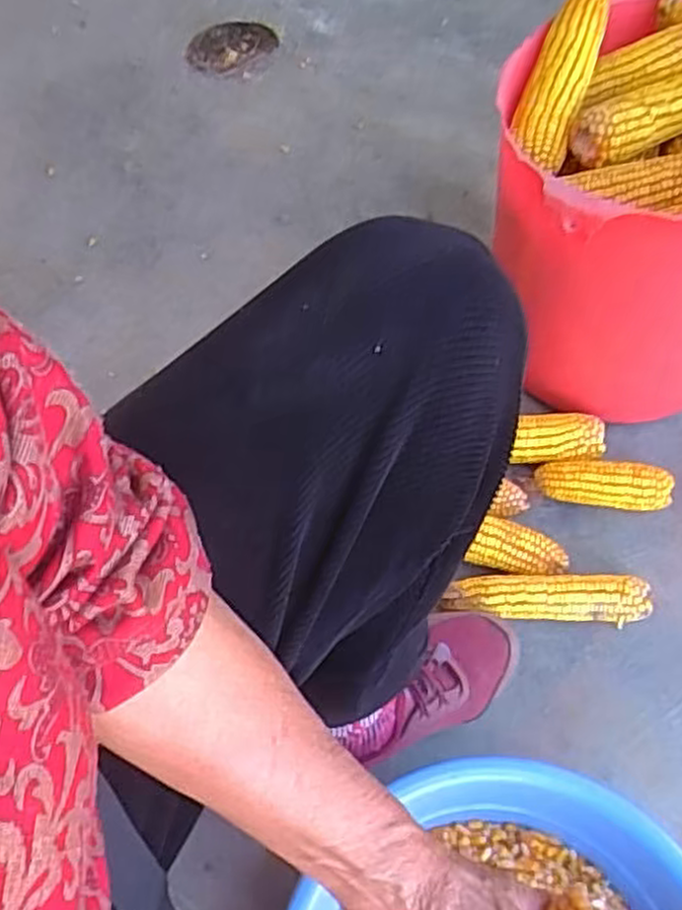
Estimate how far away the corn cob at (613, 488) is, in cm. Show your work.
Endpoints: (533, 474), (674, 489)
True size ~ 14.3 cm
Size in the image = sqrt((674 - 533)**2 + (489 - 474)**2) = 142 px
Focal length ~ 760 px
Distance = focal length * true size / size in the image = 760 * 14.3 / 142 = 76.5 cm
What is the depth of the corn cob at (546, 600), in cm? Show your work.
Endpoints: (445, 592), (652, 603)
True size ~ 19.5 cm
Size in the image = sqrt((652 - 445)**2 + (603 - 592)**2) = 207 px
Distance = focal length * true size / size in the image = 760 * 19.5 / 207 = 71.6 cm
